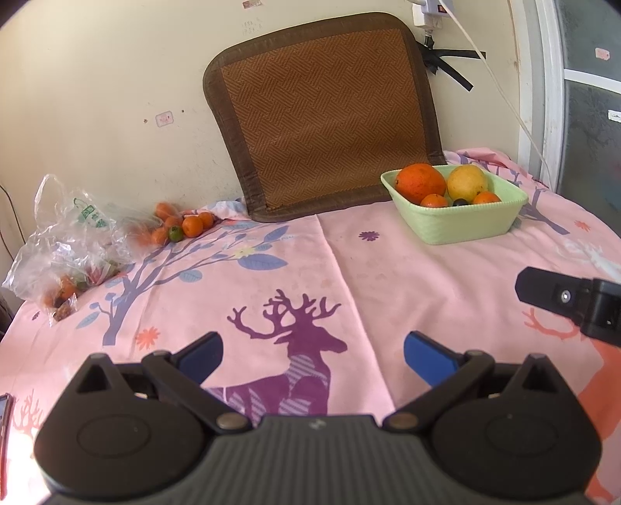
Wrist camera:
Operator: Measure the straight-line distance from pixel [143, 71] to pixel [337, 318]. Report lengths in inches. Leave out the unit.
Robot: 20.5
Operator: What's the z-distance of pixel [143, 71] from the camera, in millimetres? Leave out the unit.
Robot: 357
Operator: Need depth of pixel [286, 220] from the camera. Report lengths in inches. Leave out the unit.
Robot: 17.9
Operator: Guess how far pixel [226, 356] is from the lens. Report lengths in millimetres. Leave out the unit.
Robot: 234
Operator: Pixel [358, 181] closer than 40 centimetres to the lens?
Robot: no
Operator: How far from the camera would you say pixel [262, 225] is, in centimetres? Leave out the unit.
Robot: 45.4
